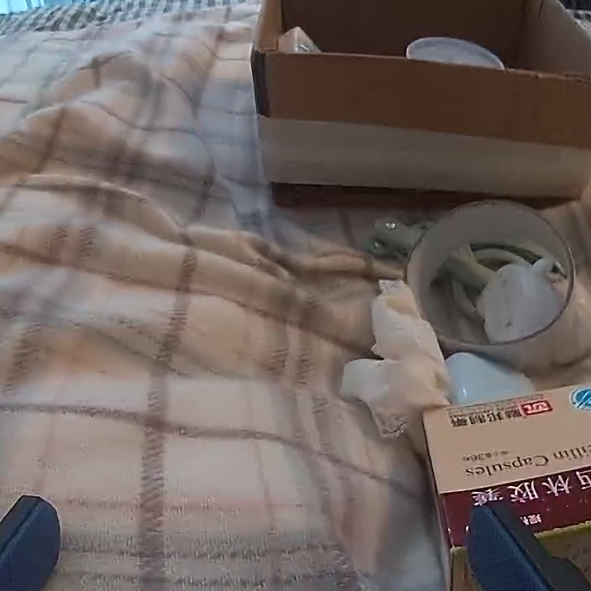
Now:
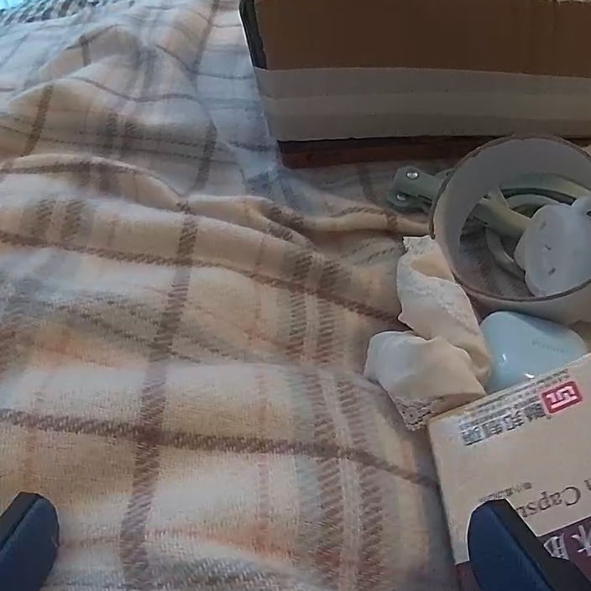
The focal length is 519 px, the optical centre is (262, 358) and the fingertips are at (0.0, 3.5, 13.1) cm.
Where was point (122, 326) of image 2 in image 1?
[131, 343]
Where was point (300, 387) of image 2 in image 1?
[281, 403]
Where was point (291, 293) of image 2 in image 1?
[276, 323]
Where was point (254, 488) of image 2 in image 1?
[245, 485]
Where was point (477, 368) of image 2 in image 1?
[443, 391]
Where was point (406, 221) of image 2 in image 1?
[381, 266]
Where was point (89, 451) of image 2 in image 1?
[99, 448]
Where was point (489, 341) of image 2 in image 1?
[451, 374]
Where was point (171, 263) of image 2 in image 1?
[172, 289]
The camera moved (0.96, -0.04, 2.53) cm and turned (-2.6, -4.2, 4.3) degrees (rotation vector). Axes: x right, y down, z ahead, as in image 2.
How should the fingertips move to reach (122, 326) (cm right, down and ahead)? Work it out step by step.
In image 1: (131, 343)
Lens distortion: small
With the camera's turn undone = (131, 343) rotated by (2.6, 4.2, -4.3) degrees = (169, 328)
Parallax in x = 169 − 122 = 47 px
Pixels from centre = 169 − 262 = -93 px
Depth = (focal length × move right − pixels from centre × move ahead) ÷ parallax = (519 × 0.96 − (-93) × 2.53) ÷ 47 = (498.24 − (-235.29)) ÷ 47 = 733.53 ÷ 47 = 15.6 cm
Right of the camera = (x − centre x) × depth ÷ focal length = (122 − 262) × 15.6 ÷ 519 = -4.2 cm
Down from the camera = (y − centre y) × depth ÷ focal length = (326 − 358) × 15.6 ÷ 519 = -1.0 cm
From the fingertips = (right, down, depth) − fingertips = (-4.2, -1.0, 15.6) − (0.0, 3.5, 13.1) = (-4.2, -4.5, 2.5) cm
Would the fingertips close on that exact spot? no
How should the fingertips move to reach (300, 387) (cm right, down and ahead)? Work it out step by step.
In image 1: (281, 403)
Lens distortion: small
With the camera's turn undone = (281, 403) rotated by (2.6, 4.2, -4.3) degrees = (322, 377)
Parallax in x = 322 − 300 = 22 px
Pixels from centre = 322 − 262 = 60 px
Depth = (focal length × move right − pixels from centre × move ahead) ÷ parallax = (519 × 0.96 − 60 × 2.53) ÷ 22 = (498.24 − 151.8) ÷ 22 = 346.44 ÷ 22 = 15.7 cm
Right of the camera = (x − centre x) × depth ÷ focal length = (300 − 262) × 15.7 ÷ 519 = 1.1 cm
Down from the camera = (y − centre y) × depth ÷ focal length = (387 − 358) × 15.7 ÷ 519 = 0.9 cm
From the fingertips = (right, down, depth) − fingertips = (1.1, 0.9, 15.7) − (0.0, 3.5, 13.1) = (1.1, -2.6, 2.6) cm
Would the fingertips close on that exact spot? no
